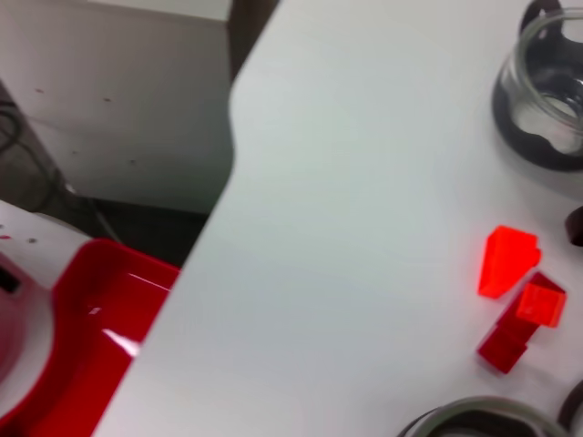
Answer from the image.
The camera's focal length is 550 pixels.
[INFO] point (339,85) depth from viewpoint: 31.8 centimetres
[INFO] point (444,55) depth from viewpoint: 33.1 centimetres
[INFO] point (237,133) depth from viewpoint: 30.1 centimetres
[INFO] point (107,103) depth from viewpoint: 76.0 centimetres
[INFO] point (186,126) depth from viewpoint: 76.7 centimetres
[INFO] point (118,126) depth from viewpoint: 79.7 centimetres
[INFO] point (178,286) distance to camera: 26.2 centimetres
